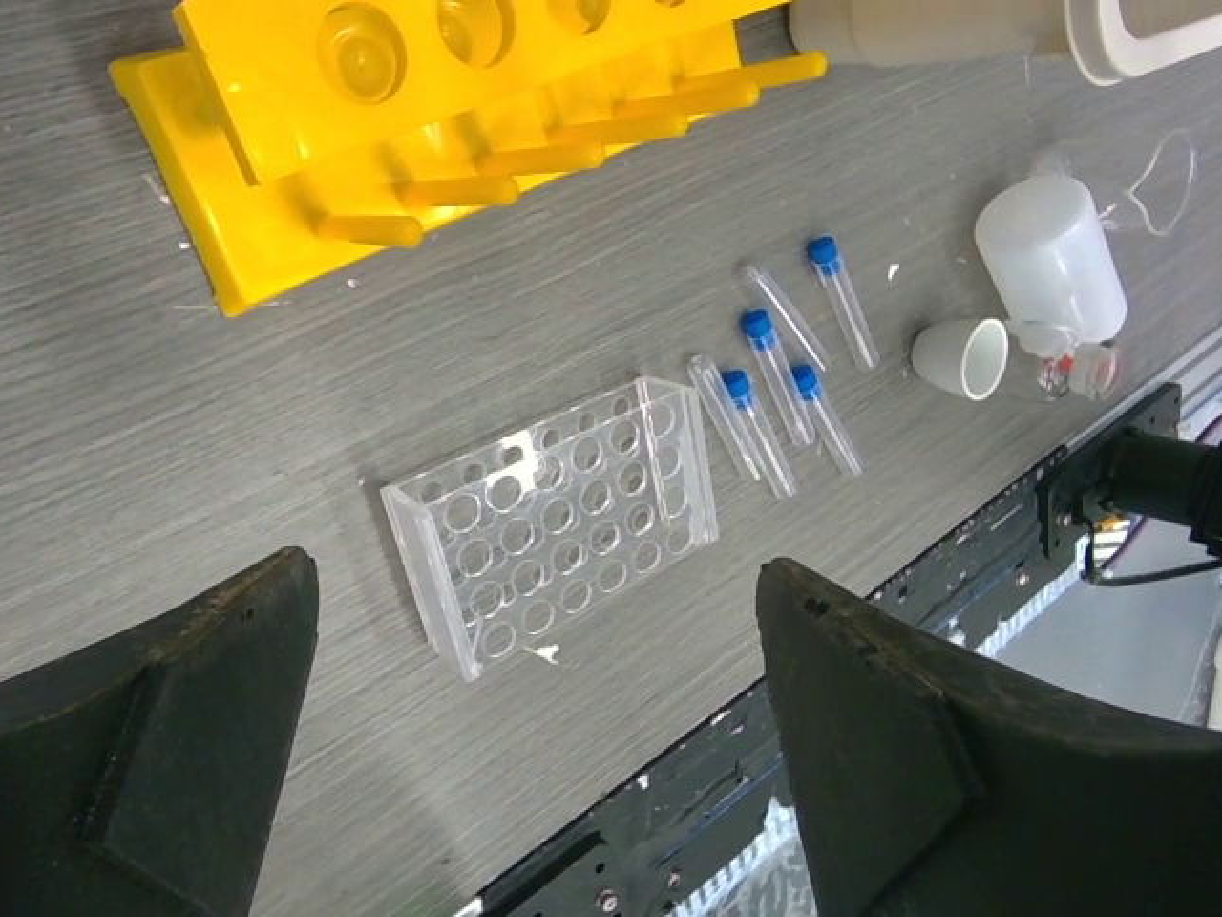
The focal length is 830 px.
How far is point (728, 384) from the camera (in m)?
0.40
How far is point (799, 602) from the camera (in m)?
0.12
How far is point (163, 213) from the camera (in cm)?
25.4
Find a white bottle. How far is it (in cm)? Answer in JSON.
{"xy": [1039, 234], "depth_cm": 45.1}
